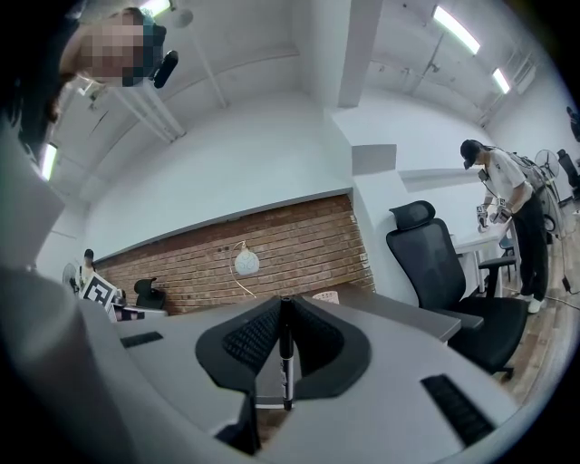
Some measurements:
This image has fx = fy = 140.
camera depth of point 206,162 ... 1149 mm
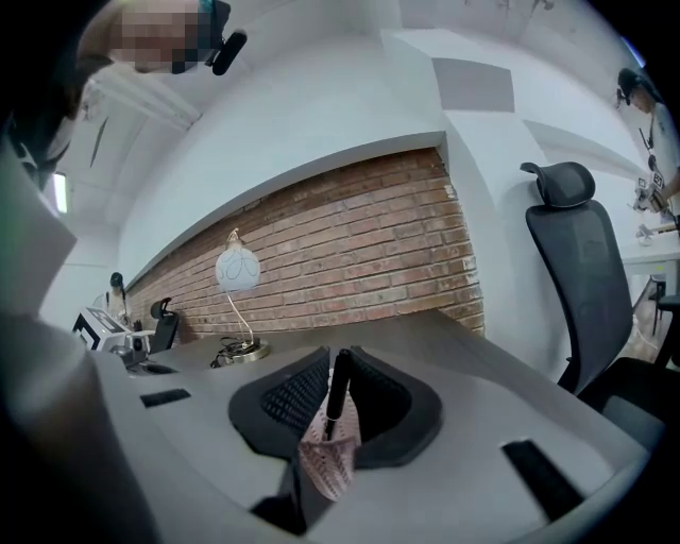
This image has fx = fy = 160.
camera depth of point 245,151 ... 665 mm
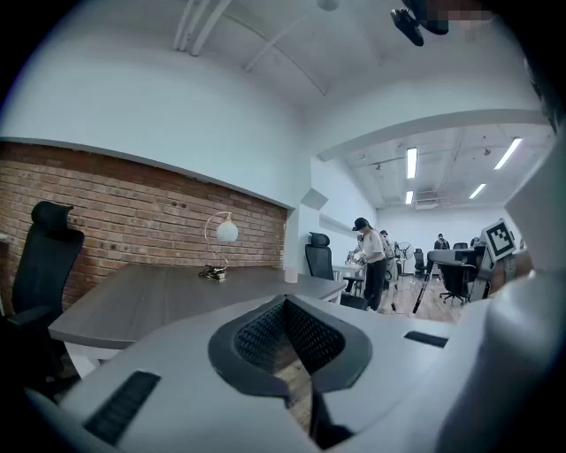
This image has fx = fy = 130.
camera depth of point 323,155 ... 1573 mm
